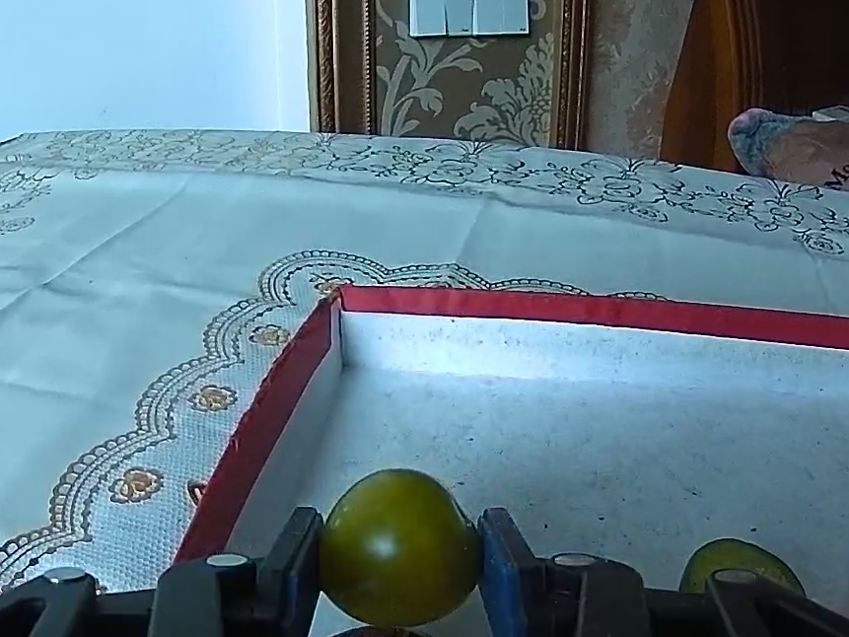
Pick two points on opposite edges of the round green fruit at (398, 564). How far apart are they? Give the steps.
Physical size ≈ 3.1 cm
Opposite edges: (397, 626), (402, 469)
Size in pixels = √((402 − 397)² + (626 − 469)²) = 157 px
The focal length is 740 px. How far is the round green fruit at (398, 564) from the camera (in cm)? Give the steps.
Distance = focal length × physical size ÷ size in pixels = 740 × 3.1 ÷ 157 = 14.6 cm
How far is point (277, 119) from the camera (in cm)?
84.1
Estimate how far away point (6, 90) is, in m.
0.711
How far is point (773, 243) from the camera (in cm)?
41.7
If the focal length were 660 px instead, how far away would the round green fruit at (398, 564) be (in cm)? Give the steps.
Distance = focal length × physical size ÷ size in pixels = 660 × 3.1 ÷ 157 = 13.0 cm
